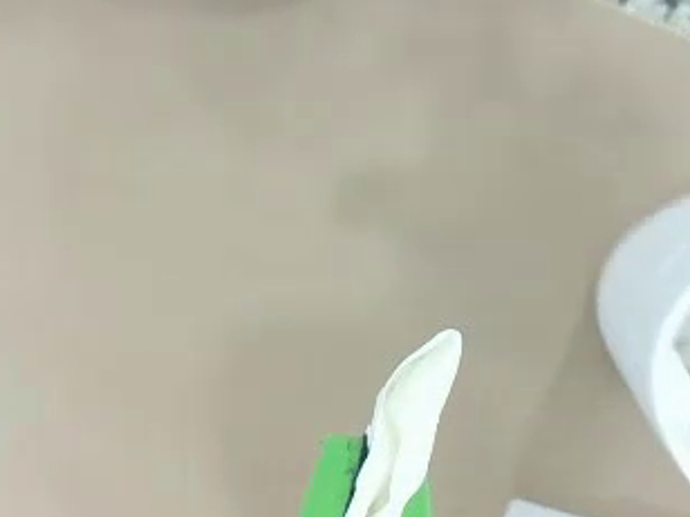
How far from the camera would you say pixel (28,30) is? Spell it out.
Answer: Forty-five centimetres
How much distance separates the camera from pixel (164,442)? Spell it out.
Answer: Forty-eight centimetres
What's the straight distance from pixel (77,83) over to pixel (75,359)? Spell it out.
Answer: Sixteen centimetres
